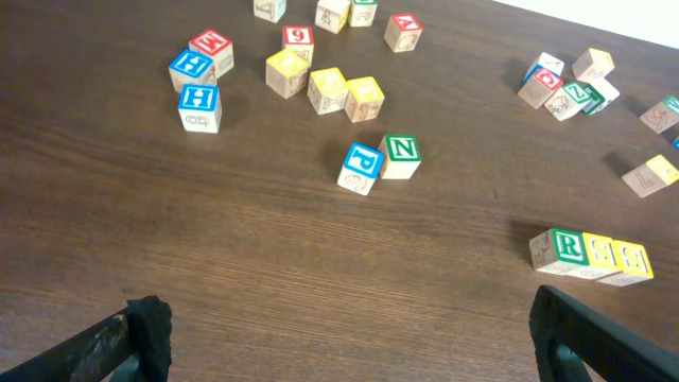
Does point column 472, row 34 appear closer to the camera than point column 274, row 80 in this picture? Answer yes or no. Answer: No.
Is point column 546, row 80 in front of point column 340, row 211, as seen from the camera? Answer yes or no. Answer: No.
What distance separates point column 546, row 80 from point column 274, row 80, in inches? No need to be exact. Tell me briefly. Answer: Best guess: 12 in.
